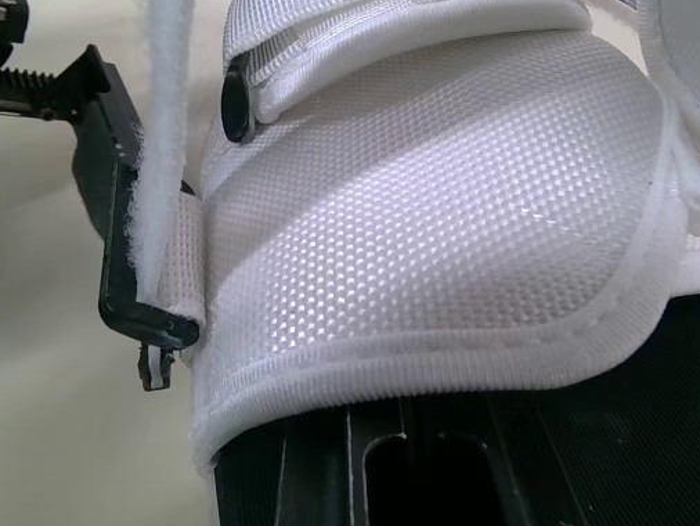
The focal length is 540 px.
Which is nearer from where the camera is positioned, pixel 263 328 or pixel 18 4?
pixel 263 328

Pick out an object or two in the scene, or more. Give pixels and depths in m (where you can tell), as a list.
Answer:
- flat strap (426, 7): 0.079 m
- loose strap (166, 92)

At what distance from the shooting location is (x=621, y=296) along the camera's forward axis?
0.203 ft

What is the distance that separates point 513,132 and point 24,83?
134 mm

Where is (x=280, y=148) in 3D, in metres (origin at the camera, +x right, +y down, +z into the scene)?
(-0.011, -0.018, 0.085)

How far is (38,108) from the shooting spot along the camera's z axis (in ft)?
0.47

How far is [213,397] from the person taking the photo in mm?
70

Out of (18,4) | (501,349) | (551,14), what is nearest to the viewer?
(501,349)

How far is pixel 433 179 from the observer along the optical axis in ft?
0.23

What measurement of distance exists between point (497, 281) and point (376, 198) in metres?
0.02

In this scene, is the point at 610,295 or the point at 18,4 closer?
the point at 610,295

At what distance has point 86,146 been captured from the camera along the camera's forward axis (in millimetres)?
128

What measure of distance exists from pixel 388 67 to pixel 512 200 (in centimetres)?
3.0

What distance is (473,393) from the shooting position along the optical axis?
0.06 meters

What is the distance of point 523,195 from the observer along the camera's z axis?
0.07 metres

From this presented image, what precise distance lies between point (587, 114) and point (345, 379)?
0.05 meters

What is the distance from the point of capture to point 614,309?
61mm

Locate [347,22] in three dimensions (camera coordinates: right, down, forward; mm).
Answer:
(0, -35, 79)
